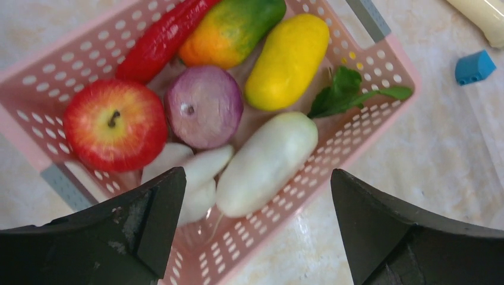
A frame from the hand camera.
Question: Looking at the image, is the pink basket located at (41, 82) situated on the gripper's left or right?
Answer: left

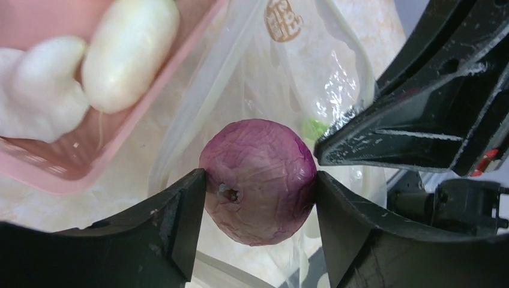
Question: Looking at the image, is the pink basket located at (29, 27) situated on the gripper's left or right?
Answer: left

